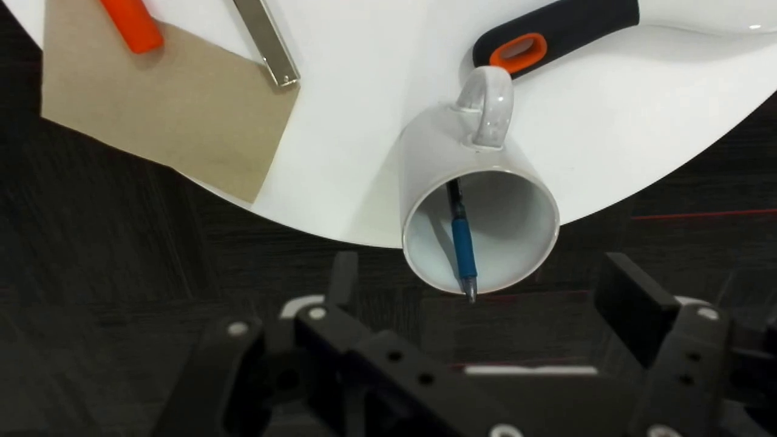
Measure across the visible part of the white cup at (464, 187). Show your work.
Physical size ≈ 13.6 cm
Edges: (435, 106), (502, 288)
Size in pixels = sqrt((502 - 435)^2 + (288 - 106)^2) = 194 px
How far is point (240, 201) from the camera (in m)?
0.370
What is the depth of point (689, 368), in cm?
8.7
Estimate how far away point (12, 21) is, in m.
0.938
